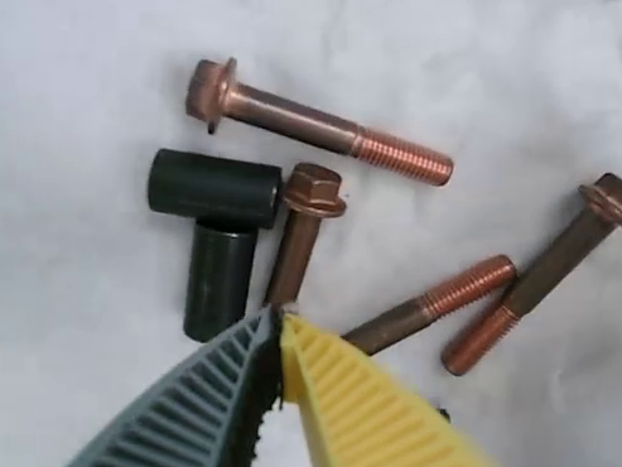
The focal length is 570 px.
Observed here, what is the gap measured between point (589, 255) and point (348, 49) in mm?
95

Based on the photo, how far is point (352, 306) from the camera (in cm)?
17.7

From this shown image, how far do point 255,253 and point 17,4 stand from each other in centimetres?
9.5

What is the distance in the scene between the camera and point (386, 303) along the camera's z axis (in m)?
0.176

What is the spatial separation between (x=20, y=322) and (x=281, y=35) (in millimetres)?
119

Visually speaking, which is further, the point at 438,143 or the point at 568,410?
the point at 568,410

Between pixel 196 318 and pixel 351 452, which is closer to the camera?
pixel 351 452

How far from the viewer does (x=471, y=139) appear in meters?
0.165

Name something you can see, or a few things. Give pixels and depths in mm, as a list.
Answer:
- copper bolt [299, 231]: 161 mm

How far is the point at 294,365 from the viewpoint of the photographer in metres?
0.111

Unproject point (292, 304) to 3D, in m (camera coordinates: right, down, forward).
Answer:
(-0.006, 0.022, 0.175)

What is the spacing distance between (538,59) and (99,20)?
12.2 cm

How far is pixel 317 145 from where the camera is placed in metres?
0.162

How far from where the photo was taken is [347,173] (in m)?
0.167

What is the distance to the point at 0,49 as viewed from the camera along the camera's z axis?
0.527ft

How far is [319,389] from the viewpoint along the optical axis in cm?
10.2

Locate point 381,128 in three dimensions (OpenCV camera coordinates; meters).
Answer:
(0.020, -0.030, 0.164)
